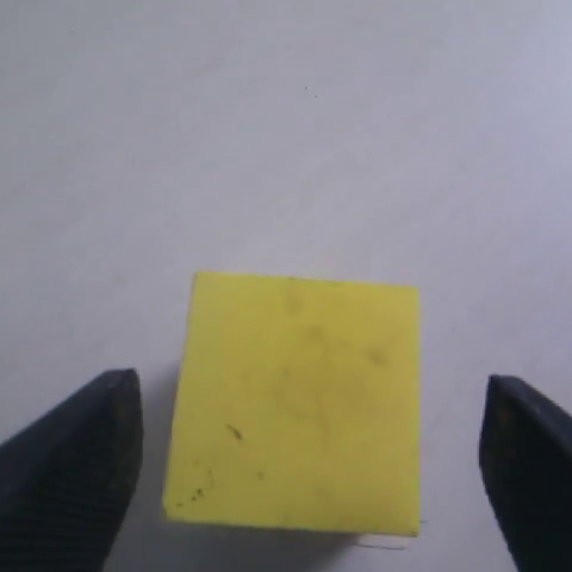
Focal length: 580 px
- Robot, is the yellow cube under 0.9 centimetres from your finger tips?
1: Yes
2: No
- 2
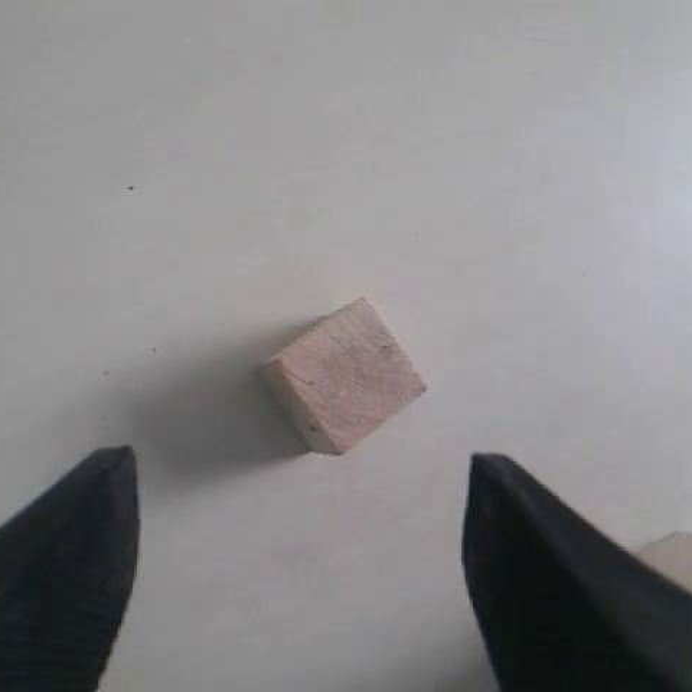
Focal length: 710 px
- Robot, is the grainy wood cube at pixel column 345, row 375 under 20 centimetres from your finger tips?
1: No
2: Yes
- 2
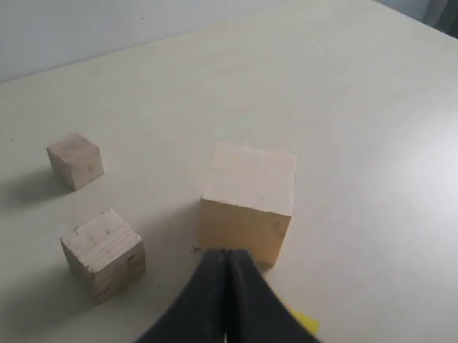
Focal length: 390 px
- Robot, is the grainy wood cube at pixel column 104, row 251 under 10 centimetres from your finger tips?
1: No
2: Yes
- 1
